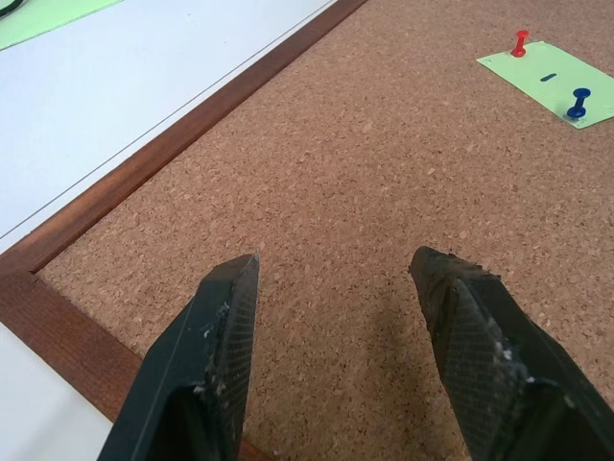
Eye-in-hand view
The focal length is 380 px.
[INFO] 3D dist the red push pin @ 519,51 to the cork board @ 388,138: 113 mm.
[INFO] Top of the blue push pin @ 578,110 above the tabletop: 20 mm.
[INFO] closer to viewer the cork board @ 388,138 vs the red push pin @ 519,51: The cork board.
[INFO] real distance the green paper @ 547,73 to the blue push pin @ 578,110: 43 mm.
